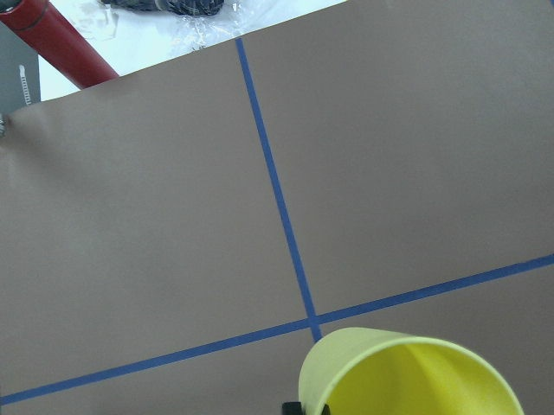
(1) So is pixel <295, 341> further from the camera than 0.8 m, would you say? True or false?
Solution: False.
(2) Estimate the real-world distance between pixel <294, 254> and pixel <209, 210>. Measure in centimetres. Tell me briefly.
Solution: The Euclidean distance from pixel <294, 254> to pixel <209, 210> measures 12.3 cm.
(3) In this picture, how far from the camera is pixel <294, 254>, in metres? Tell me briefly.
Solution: Seen from the camera, pixel <294, 254> lies at a depth of 0.471 m.
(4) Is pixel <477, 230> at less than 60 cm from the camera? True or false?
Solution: True.
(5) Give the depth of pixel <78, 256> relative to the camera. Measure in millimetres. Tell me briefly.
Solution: The depth of pixel <78, 256> is 521 mm.
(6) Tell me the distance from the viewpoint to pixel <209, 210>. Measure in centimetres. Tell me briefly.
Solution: Measured from the camera, pixel <209, 210> is 50.6 cm away.
